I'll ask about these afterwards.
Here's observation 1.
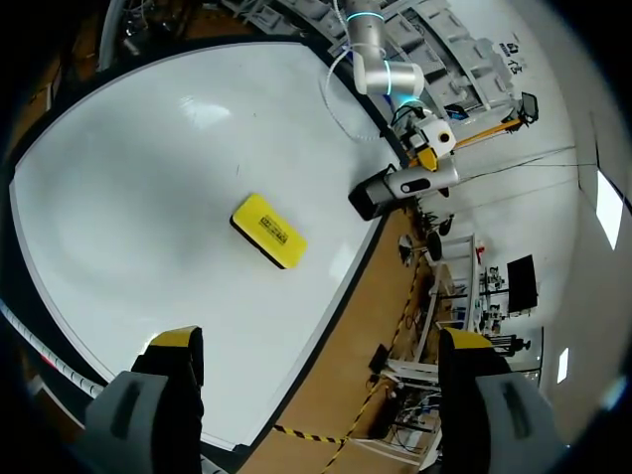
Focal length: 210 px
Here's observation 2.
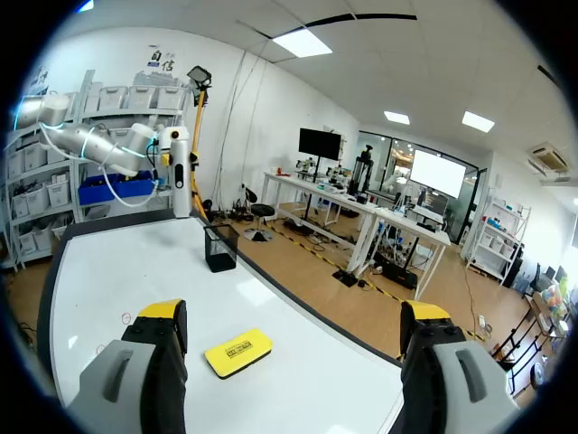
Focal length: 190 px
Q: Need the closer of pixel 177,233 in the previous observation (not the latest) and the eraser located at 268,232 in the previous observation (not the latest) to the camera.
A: Pixel 177,233 in the previous observation (not the latest)
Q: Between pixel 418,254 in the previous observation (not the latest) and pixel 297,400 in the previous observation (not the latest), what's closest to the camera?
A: Pixel 297,400 in the previous observation (not the latest)
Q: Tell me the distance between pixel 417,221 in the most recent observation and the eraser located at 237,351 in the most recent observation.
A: 2.017 m
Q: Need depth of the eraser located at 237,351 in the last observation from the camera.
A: 0.237 m
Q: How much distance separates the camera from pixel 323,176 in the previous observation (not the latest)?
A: 0.401 m
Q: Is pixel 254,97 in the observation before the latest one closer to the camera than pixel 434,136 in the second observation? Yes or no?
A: Yes
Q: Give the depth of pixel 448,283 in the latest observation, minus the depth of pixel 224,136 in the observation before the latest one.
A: 1.730 m
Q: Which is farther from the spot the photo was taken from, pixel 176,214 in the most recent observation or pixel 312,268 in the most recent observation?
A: Pixel 312,268 in the most recent observation
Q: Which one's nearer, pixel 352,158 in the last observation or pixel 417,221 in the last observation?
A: Pixel 417,221 in the last observation
